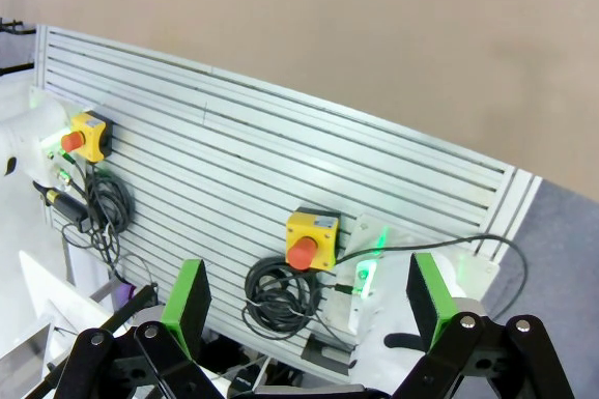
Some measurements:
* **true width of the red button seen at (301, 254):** 0.035m
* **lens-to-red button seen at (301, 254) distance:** 0.520m
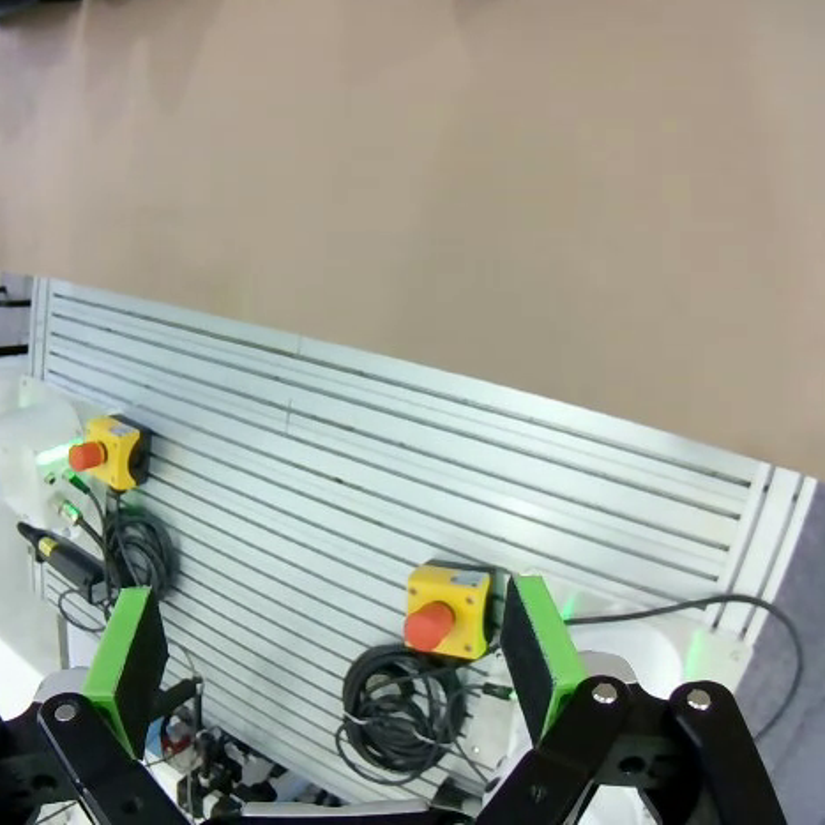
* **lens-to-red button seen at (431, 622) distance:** 0.546m
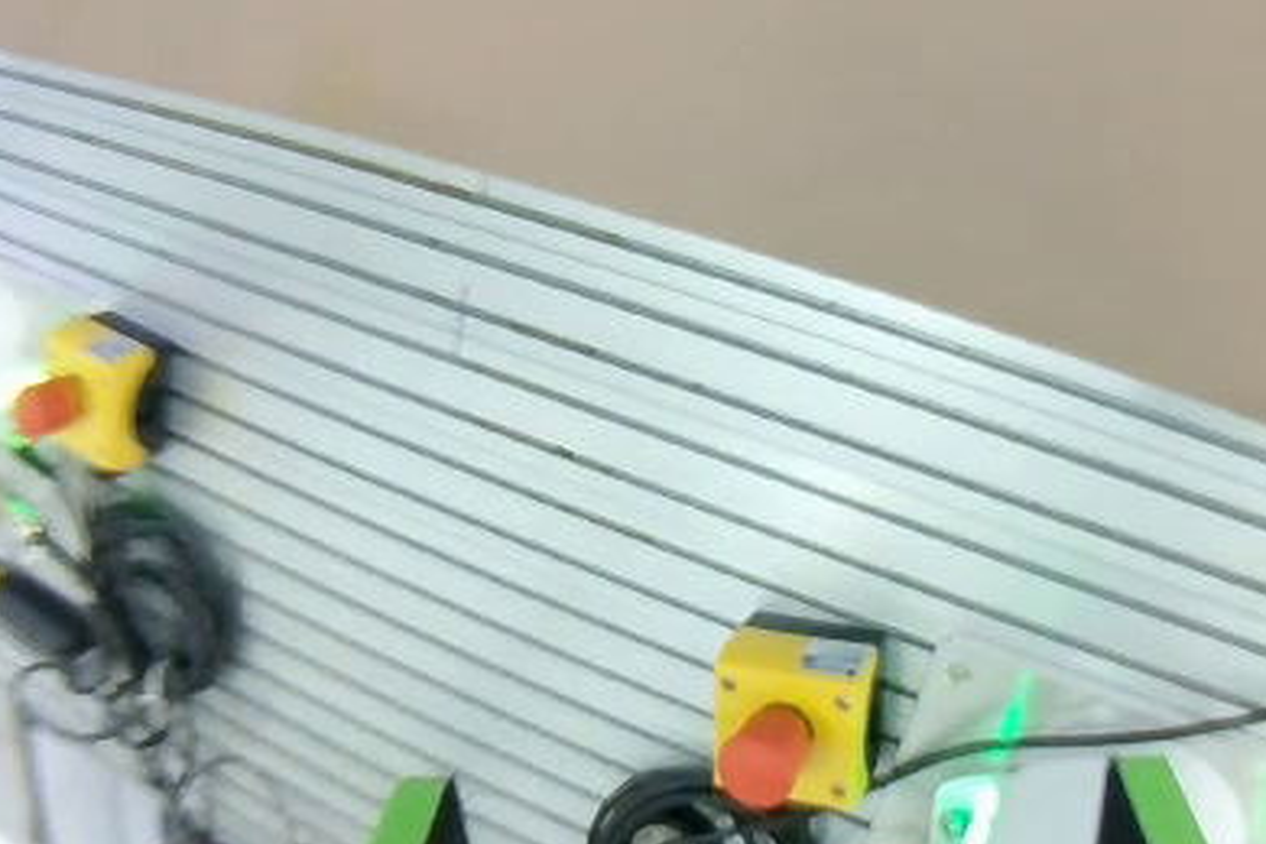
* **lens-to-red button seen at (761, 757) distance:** 0.520m
